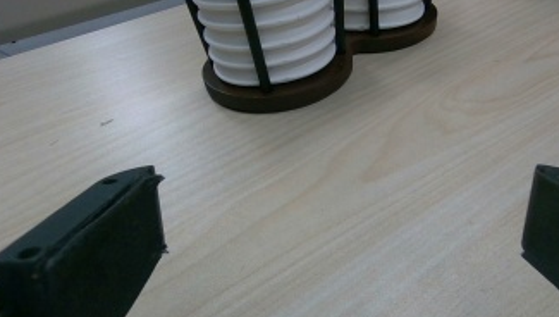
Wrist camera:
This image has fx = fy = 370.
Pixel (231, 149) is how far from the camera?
About 209 millimetres from the camera.
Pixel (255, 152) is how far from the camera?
About 204 millimetres from the camera.
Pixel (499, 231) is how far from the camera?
About 141 millimetres from the camera.
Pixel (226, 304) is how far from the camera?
About 140 millimetres from the camera.
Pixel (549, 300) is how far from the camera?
About 118 millimetres from the camera.
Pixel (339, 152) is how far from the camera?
About 193 millimetres from the camera.
